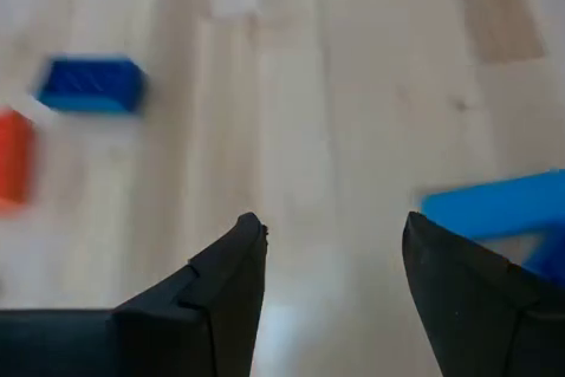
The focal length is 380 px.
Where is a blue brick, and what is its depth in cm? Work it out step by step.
Pixel: (90, 85)
Edge pixels: (42, 84), (143, 86)
Size in pixels = √((143 - 42)² + (86 - 84)²) = 101 px
Actual size ≈ 6.9 cm
Distance = focal length × actual size / size in pixels = 380 × 6.9 / 101 = 26.0 cm
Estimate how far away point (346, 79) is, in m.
0.24
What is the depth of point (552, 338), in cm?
5.1
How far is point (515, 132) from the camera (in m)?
0.21
